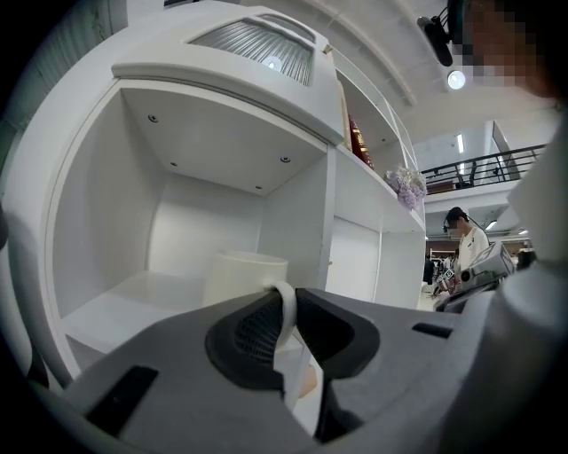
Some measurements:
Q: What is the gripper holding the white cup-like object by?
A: Its handle
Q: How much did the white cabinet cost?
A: Can't tell from the photo
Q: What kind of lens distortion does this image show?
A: Fisheye, with curved edges
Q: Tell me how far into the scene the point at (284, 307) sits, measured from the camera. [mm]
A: The depth at the point at (284, 307) is 95 mm.
